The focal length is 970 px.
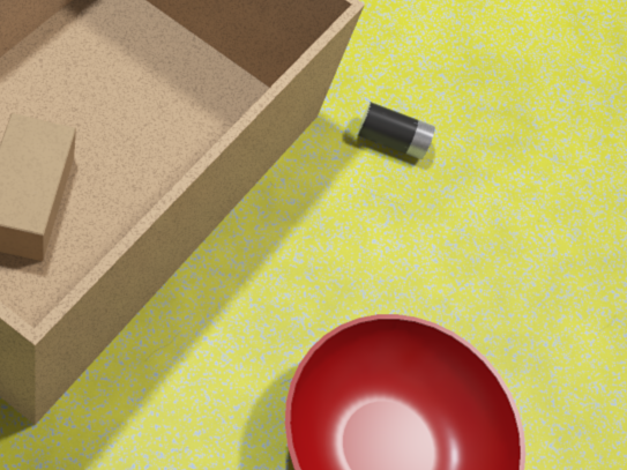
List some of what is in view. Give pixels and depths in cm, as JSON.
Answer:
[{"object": "bowl", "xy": [403, 426], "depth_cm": 60.4}, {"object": "box", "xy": [25, 187], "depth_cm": 58.1}, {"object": "battery", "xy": [396, 131], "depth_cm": 69.2}]

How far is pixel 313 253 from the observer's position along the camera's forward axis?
653 mm

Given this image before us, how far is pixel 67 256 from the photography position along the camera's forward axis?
1.983 feet

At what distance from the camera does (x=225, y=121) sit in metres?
0.685

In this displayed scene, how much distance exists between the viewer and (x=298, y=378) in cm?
56.5

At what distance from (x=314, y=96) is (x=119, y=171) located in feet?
0.460

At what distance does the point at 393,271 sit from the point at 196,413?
170 mm

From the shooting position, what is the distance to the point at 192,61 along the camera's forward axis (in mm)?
703

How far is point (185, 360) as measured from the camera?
1.948 ft

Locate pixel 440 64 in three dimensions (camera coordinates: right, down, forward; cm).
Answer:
(9.9, -13.3, 76.5)

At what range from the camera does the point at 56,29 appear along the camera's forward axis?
27.07 inches

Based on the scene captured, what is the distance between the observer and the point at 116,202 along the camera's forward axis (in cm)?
63.2

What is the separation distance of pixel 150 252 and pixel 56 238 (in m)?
0.106

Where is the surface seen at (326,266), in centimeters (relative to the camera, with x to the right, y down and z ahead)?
(0.8, 2.1, 65.1)

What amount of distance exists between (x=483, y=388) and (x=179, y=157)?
0.824 ft
